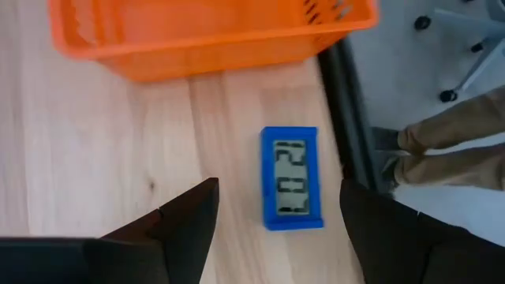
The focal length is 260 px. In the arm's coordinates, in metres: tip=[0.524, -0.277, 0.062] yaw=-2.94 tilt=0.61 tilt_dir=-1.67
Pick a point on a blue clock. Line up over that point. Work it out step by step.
Blue clock: at (292, 177)
Going straight down, the gripper lands at: (251, 194)
Gap right in the image ≈ 0.024 m
Gap up in the image ≈ 0.011 m
Image right, in the arm's axes = (cos(yaw), sin(yaw)) = (cos(-2.94), sin(-2.94)) = (-0.980, -0.200)
Image up, in the arm's axes = (-sin(yaw), cos(yaw)) = (0.200, -0.980)
Move = gap right · image right + gap up · image up = 0.024 · (-0.980, -0.200) + 0.011 · (0.200, -0.980) = (-0.021, -0.016) m
New position = tip + move = (0.524, -0.277) + (-0.021, -0.016) = (0.503, -0.293) m
Length of the move = √((-0.021)² + (-0.016)²) = 0.026 m
Lined up to begin with (within 0.02 m)? 0.026 ≥ 0.02, so no
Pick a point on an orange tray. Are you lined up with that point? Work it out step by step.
Orange tray: at (197, 39)
Going straight down, the gripper lands at: (251, 194)
Gap right in the image ≈ -0.038 m
Gap up in the image ≈ 0.071 m
Image right, in the arm's axes = (cos(yaw), sin(yaw)) = (cos(-2.94), sin(-2.94)) = (-0.980, -0.200)
Image up, in the arm's axes = (-sin(yaw), cos(yaw)) = (0.200, -0.980)
Move = gap right · image right + gap up · image up = -0.038 · (-0.980, -0.200) + 0.071 · (0.200, -0.980) = (0.051, -0.062) m
New position = tip + move = (0.524, -0.277) + (0.051, -0.062) = (0.575, -0.339) m
Length of the move = √(0.051² + (-0.062)²) = 0.080 m
Lined up (within 0.02 m)? 0.080 ≥ 0.02, so no
